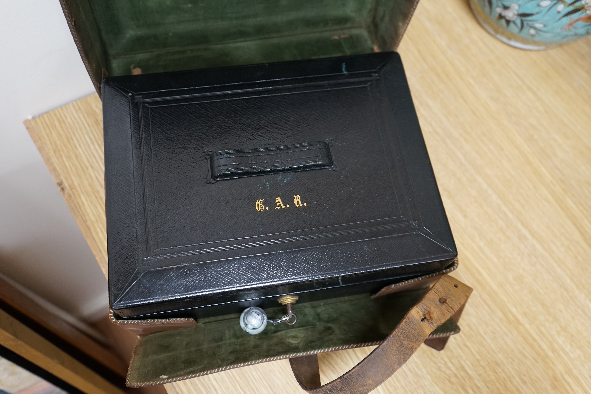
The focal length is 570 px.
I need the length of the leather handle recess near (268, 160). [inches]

4.4

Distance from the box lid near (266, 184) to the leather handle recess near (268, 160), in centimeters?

2.3

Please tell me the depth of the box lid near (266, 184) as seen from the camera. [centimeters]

51.3

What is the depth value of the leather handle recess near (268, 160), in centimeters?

51.8

